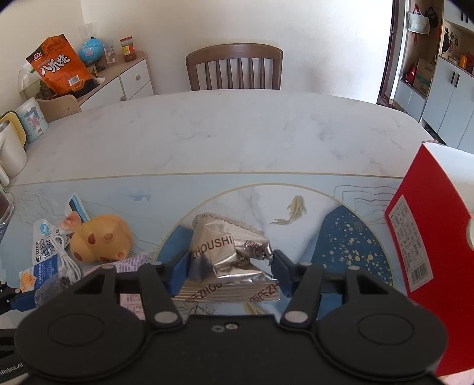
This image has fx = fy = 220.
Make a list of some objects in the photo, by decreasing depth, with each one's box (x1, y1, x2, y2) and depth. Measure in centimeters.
- wooden chair: [186, 43, 283, 91]; 82.6 cm
- glass jar: [120, 36, 137, 62]; 82.3 cm
- white wooden cabinet: [78, 52, 154, 111]; 75.9 cm
- small blue globe: [78, 38, 104, 65]; 72.9 cm
- wooden chair: [37, 95, 81, 123]; 50.3 cm
- white coiled cable: [50, 232, 82, 282]; 21.0 cm
- orange spotted toy: [70, 215, 133, 263]; 17.7 cm

